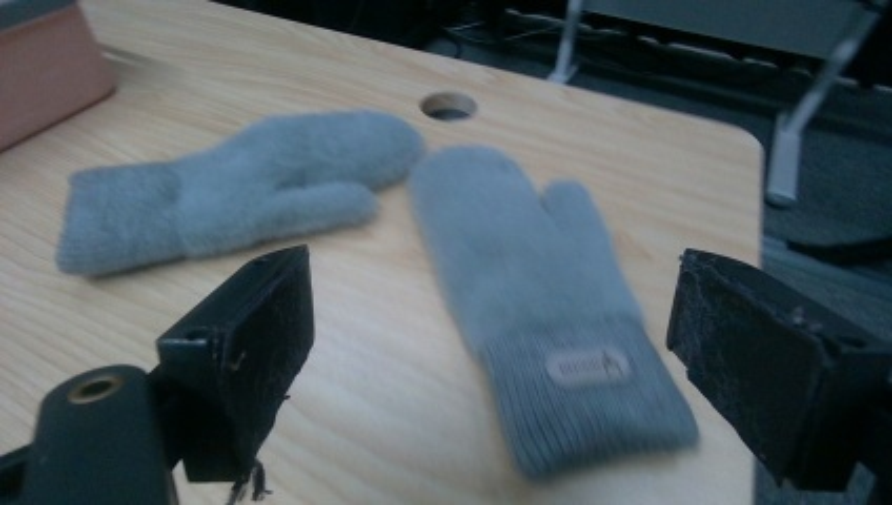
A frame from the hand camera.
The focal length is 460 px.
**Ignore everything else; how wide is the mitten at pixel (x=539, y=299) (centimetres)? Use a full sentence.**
From the image, the width of the mitten at pixel (x=539, y=299) is estimated at 9.1 centimeters.

